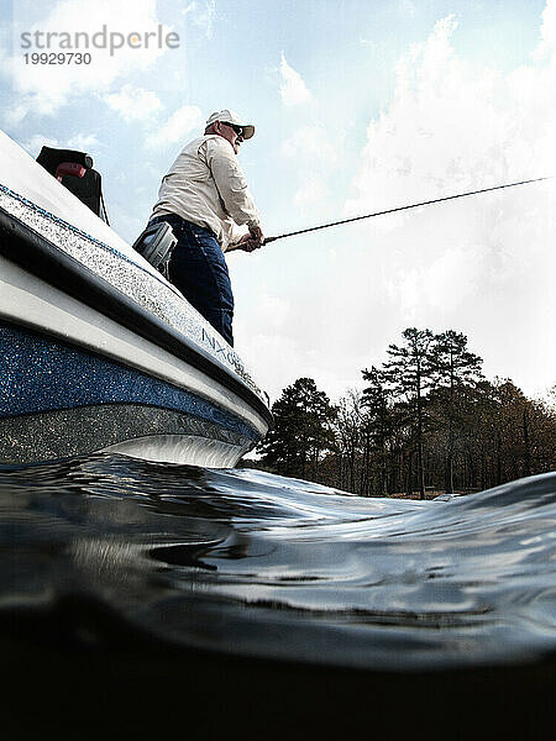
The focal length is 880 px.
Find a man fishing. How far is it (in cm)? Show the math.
Location: (209, 217)
Endpoints: (214, 114), (226, 341)
Apparent size = sqrt((226 - 214)^2 + (341 - 114)^2) = 227 px
True size ≈ 127.6 cm
Depth = focal length * true size / apparent size = 880 * 127.6 / 227 = 494.7 cm
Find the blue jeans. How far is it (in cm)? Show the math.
Location: (202, 273)
Endpoints: (174, 214), (232, 346)
Apparent size = sqrt((232 - 174)^2 + (346 - 214)^2) = 144 px
True size ≈ 79.6 cm
Depth = focal length * true size / apparent size = 880 * 79.6 / 144 = 486.4 cm
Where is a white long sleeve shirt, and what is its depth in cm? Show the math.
Location: (209, 190)
Endpoints: (182, 150), (240, 237)
Apparent size = sqrt((240 - 182)^2 + (237 - 150)^2) = 105 px
True size ≈ 59.4 cm
Depth = focal length * true size / apparent size = 880 * 59.4 / 105 = 497.8 cm
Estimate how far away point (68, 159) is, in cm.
413.3
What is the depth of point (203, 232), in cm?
492.8
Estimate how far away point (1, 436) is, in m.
3.087
